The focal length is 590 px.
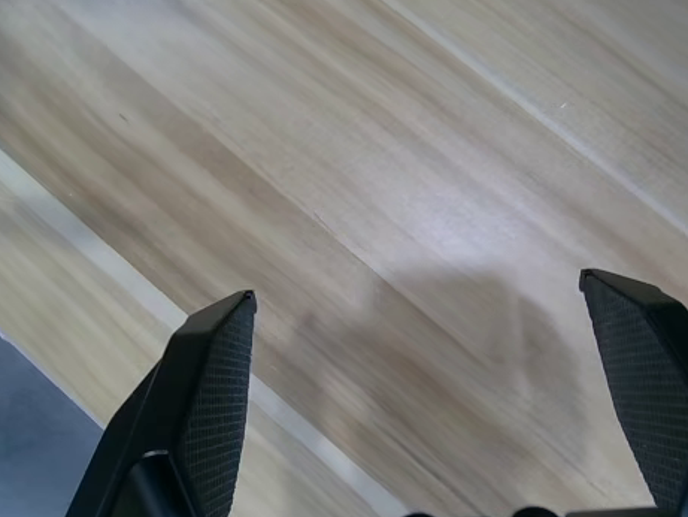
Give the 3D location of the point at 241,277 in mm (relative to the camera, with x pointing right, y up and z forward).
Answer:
(-39, -7, 229)

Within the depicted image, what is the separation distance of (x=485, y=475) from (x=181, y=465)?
0.512 feet

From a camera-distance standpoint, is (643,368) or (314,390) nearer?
(643,368)

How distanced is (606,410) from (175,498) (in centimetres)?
17.1

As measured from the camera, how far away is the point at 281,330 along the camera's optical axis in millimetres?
226

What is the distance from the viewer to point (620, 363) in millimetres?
108

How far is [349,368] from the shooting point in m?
0.22

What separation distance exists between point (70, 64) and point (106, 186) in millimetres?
52

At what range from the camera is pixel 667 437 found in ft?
0.29

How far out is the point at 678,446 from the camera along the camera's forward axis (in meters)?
0.08

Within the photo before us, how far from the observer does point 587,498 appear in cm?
20.8

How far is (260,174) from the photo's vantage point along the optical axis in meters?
0.23

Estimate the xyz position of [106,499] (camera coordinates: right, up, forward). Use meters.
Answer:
(-0.030, -0.031, 0.076)

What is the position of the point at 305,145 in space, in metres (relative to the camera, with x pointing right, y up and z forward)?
(-0.015, 0.043, 0.227)

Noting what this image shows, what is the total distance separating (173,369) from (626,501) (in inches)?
7.19

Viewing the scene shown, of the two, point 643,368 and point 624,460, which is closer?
point 643,368

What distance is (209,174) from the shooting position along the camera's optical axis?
233mm

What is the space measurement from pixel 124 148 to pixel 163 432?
6.96 inches

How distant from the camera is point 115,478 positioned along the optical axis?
0.08 m

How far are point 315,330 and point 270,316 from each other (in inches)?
0.72
